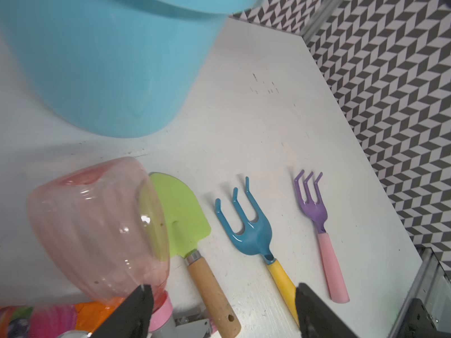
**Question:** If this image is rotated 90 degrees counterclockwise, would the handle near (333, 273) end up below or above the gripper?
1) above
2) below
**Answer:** 1) above

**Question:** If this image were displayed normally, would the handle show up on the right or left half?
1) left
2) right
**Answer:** 2) right

